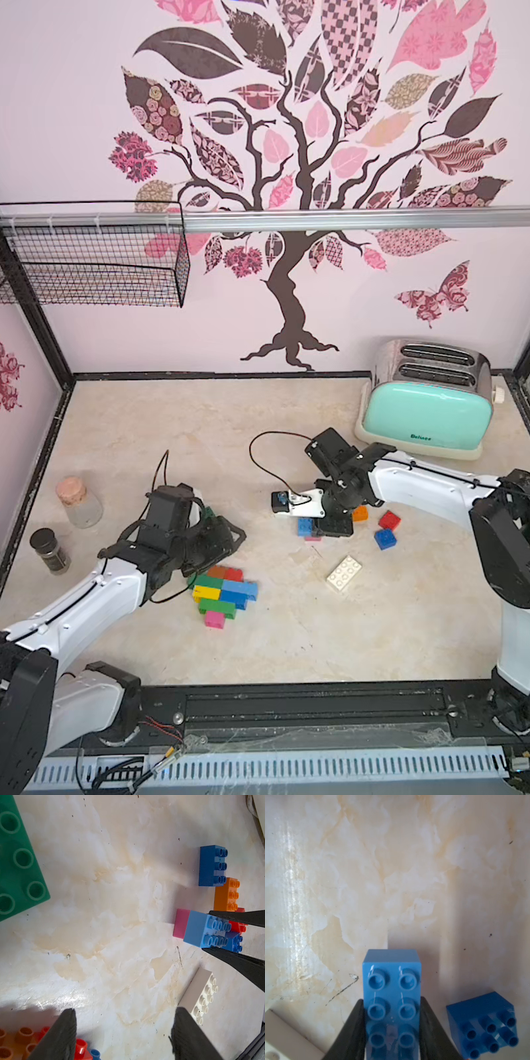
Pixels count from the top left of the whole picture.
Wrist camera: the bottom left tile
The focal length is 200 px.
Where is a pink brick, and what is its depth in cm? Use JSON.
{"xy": [180, 923], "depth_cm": 22.5}
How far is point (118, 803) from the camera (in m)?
0.161
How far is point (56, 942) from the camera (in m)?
0.136
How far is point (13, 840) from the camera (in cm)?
9.6
